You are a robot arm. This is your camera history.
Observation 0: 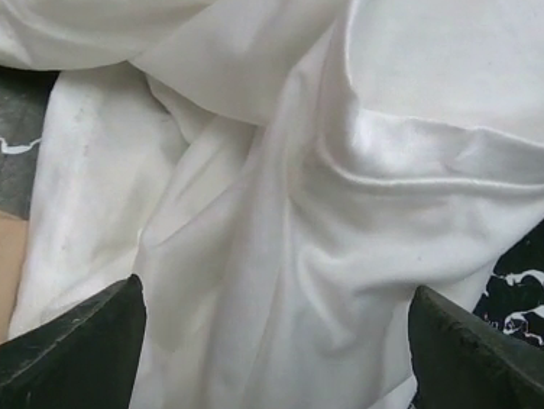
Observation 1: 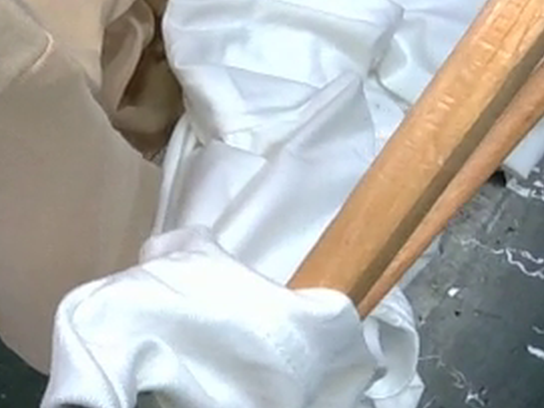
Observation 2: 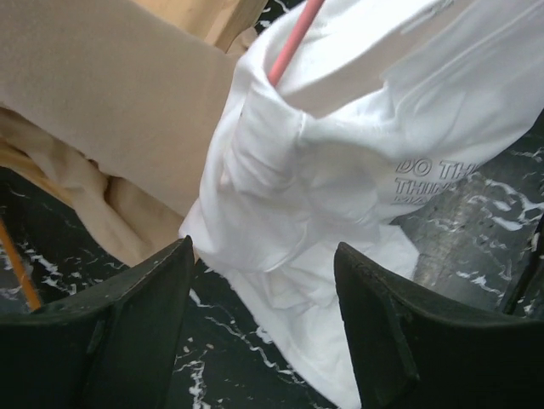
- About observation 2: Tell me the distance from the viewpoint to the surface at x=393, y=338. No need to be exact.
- Around 0.08 metres.
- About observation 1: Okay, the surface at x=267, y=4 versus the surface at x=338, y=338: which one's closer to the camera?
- Pretty sure it's the surface at x=338, y=338.
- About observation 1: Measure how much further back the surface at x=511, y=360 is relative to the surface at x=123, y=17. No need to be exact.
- Something like 0.08 metres.
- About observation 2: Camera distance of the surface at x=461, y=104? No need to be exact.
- Roughly 0.18 metres from the viewpoint.
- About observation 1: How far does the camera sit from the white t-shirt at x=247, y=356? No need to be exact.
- Its depth is about 0.14 metres.
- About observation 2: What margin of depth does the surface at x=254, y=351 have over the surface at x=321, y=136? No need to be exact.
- About 0.24 metres.
